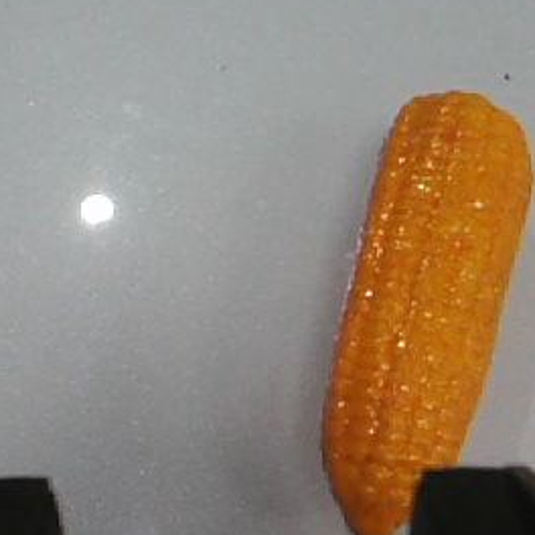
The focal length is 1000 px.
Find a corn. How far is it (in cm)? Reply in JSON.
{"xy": [450, 193], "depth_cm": 27.8}
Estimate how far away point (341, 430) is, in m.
0.260
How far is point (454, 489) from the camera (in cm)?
10.8
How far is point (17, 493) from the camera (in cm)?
10.6
